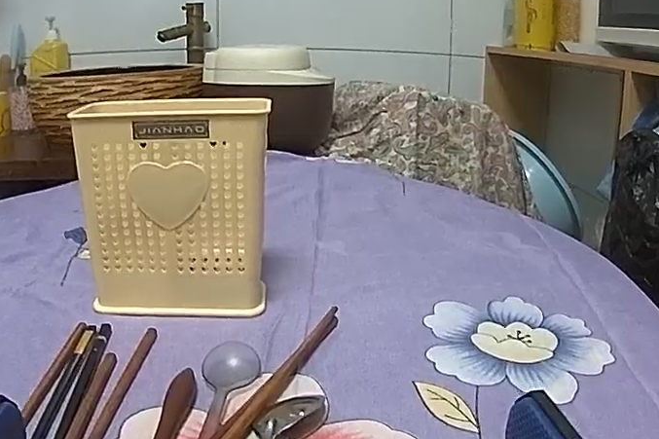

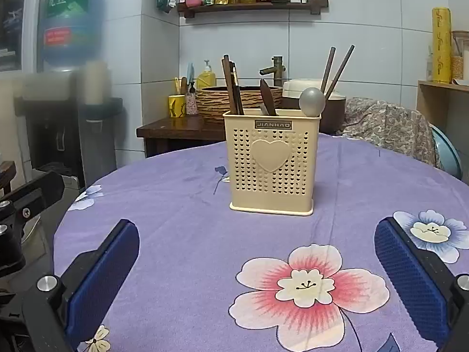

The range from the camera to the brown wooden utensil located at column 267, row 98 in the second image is 43.1 cm.
